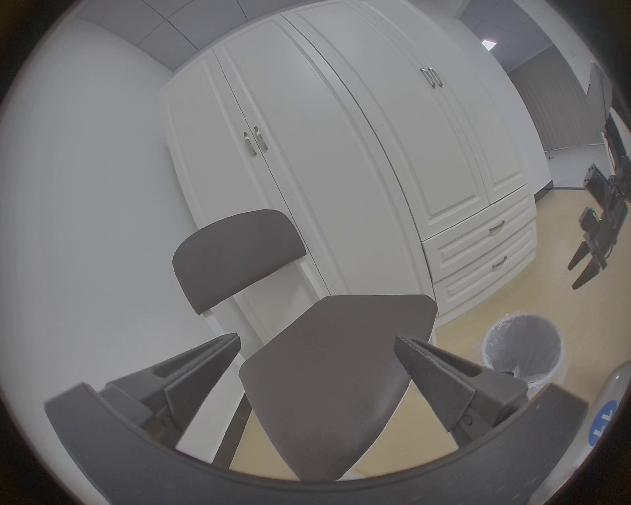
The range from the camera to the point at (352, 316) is 0.390 m.
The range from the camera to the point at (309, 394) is 0.222 m.
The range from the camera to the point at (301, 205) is 0.592 m.
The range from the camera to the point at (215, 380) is 0.064 m.
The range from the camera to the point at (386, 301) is 0.380 m.
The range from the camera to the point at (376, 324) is 0.322 m.
